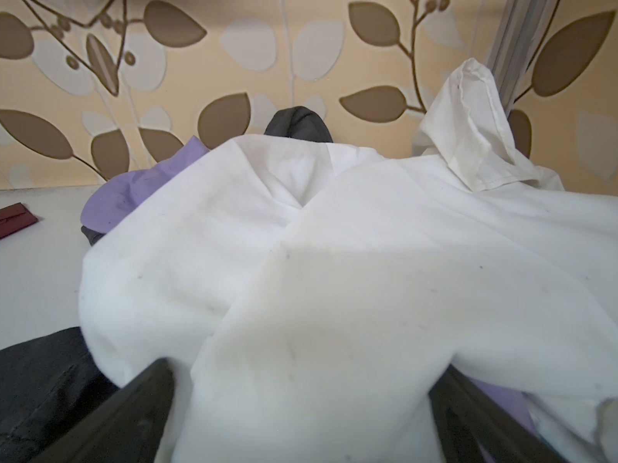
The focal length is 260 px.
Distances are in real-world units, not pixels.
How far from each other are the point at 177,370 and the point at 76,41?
0.500m

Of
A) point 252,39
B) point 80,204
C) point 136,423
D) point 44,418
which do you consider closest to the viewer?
point 136,423

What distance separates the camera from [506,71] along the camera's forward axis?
38.0 cm

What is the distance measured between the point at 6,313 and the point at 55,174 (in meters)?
0.338

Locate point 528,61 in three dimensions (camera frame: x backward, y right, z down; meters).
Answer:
(-0.367, 0.303, -0.222)

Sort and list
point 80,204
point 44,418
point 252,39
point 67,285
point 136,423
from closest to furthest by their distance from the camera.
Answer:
point 136,423 → point 44,418 → point 67,285 → point 252,39 → point 80,204

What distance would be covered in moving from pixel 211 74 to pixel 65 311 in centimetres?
34.7

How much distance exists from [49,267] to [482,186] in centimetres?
45.7

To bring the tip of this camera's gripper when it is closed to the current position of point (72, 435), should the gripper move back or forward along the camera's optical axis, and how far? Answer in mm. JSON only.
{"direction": "back", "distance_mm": 31}

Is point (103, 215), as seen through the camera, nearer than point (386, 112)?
Yes

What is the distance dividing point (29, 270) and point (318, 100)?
0.440m

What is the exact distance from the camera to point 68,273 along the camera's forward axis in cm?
29.3

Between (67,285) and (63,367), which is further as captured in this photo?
(67,285)

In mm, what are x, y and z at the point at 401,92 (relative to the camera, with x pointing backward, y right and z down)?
(-413, 145, -207)

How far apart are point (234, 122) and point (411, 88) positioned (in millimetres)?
291

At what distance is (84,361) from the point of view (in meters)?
0.165

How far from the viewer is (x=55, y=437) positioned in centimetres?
14.5

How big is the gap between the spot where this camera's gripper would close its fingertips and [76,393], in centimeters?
15.7

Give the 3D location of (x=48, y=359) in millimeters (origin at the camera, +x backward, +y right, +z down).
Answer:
(-165, -170, 78)

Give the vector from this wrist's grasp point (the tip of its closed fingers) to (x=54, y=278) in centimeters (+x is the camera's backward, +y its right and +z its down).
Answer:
(-19.1, -28.6, 0.2)

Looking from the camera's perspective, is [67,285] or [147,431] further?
[67,285]

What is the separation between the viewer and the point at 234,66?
387 mm

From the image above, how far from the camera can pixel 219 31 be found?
1.184ft

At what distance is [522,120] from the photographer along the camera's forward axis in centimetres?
38.3

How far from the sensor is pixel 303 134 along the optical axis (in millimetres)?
344

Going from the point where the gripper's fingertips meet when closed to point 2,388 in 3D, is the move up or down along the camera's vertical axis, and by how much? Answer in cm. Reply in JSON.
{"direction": "down", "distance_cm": 4.3}

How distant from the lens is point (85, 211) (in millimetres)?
293
